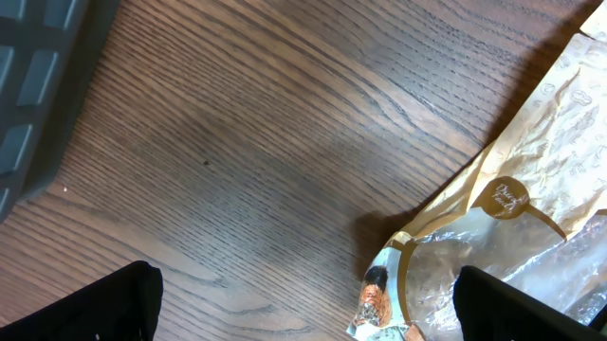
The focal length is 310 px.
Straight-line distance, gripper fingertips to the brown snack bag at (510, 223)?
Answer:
12.7 centimeters in a straight line.
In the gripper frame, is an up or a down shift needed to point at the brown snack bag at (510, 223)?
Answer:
Move down.
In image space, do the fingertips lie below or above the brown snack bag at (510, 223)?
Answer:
In the image, the fingertips are below the brown snack bag at (510, 223).
